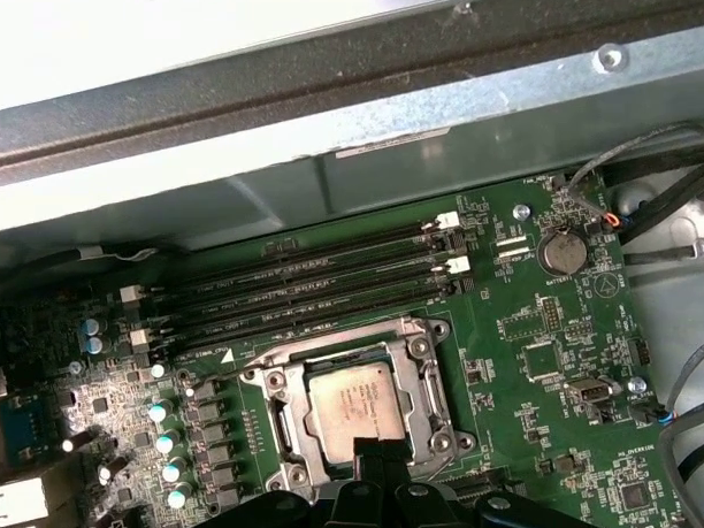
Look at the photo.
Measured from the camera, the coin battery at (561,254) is 9 inches away.
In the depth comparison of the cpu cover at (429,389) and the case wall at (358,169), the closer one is the case wall.
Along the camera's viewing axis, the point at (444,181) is 8 inches out.
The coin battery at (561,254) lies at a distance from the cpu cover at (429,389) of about 4 inches.
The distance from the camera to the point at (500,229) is 9 inches.
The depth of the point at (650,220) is 9 inches.
